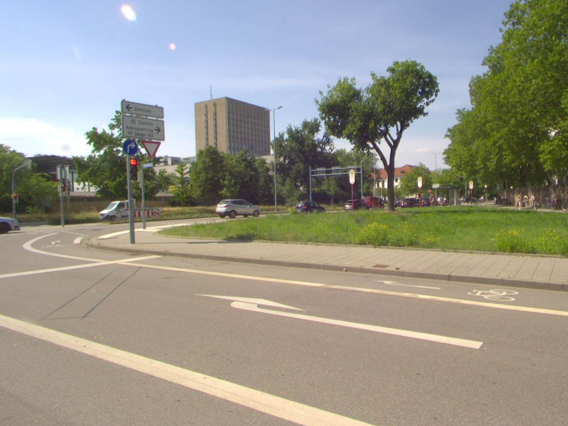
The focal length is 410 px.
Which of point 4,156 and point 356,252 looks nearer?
point 356,252

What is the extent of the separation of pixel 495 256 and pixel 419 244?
7.32 ft

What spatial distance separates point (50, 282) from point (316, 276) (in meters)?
5.53

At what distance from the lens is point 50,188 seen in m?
50.9

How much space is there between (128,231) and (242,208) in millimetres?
16607

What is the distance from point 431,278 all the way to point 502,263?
2111 millimetres

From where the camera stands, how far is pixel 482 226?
16696 mm

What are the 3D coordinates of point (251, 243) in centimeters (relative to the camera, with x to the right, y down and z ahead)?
(-109, 104, 1460)

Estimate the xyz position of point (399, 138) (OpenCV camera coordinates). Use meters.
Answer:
(8.20, -5.05, 28.40)

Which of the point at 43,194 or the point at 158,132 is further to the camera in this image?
the point at 43,194

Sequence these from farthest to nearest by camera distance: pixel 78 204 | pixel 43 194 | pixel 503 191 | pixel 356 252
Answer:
1. pixel 78 204
2. pixel 503 191
3. pixel 43 194
4. pixel 356 252

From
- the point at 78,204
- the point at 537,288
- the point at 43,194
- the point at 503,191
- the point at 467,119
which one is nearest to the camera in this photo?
the point at 537,288

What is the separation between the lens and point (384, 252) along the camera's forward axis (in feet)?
37.2

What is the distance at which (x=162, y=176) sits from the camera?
211 ft

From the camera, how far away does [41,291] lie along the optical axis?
26.1 ft

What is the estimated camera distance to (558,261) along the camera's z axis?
911 centimetres

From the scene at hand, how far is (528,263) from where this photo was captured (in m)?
8.96

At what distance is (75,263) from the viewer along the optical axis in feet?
38.7

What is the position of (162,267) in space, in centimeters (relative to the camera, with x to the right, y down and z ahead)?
(-306, 134, 1078)

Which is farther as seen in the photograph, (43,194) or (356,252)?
(43,194)

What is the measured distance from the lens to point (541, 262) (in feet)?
29.3

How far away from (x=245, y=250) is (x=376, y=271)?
197 inches

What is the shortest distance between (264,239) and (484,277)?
8.66m
